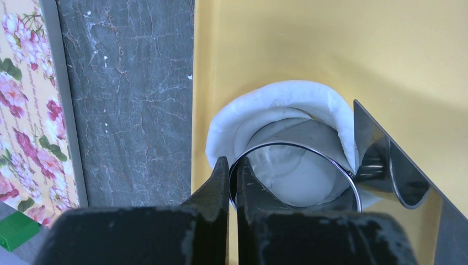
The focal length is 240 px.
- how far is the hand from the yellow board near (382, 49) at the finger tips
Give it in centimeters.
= 10.0
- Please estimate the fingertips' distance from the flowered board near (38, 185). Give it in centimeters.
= 29.4
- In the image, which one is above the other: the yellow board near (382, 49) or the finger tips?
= the yellow board near (382, 49)
